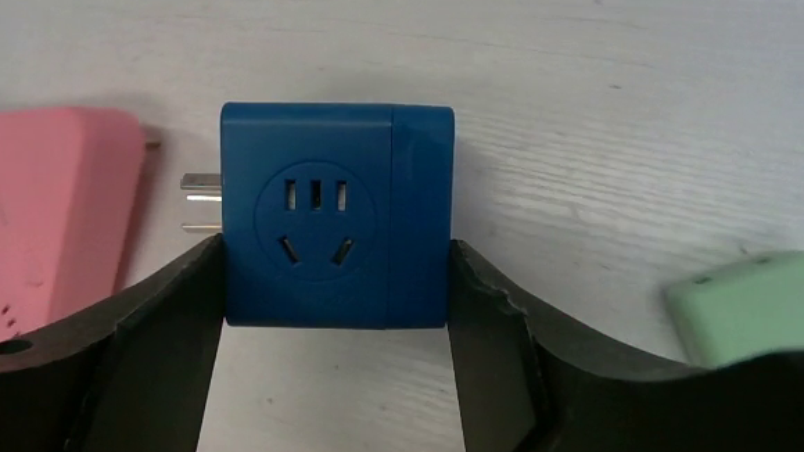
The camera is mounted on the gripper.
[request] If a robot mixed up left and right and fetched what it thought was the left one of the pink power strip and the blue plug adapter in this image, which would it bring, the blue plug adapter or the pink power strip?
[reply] the blue plug adapter
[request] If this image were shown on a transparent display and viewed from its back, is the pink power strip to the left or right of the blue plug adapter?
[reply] right
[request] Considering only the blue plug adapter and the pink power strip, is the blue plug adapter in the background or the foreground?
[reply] the foreground
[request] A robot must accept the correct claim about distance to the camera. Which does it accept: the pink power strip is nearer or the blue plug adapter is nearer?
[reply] the blue plug adapter is nearer
